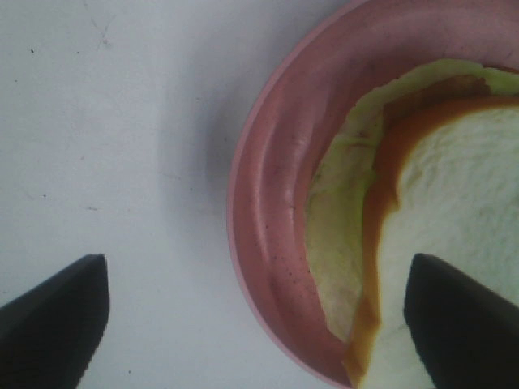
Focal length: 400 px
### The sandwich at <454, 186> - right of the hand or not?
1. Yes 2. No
1.

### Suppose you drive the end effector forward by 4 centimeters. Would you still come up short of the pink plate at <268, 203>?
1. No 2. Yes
2.

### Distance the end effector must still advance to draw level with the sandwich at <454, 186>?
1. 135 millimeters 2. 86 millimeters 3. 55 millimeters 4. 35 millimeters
3.

